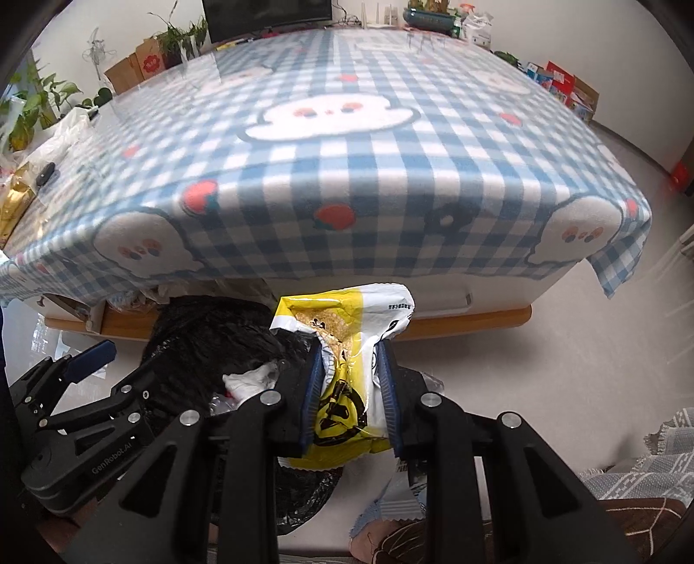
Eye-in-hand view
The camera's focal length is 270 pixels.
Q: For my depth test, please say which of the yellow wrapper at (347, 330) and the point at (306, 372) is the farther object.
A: The yellow wrapper at (347, 330) sits farther back.
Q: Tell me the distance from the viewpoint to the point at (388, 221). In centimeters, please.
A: The depth is 14.8 cm.
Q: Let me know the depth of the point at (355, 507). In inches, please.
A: Approximately 15.1 in.
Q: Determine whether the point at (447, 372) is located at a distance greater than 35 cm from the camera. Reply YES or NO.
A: YES
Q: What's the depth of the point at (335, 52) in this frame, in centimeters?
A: That's 26.7 cm.
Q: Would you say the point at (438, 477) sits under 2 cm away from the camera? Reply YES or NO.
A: NO
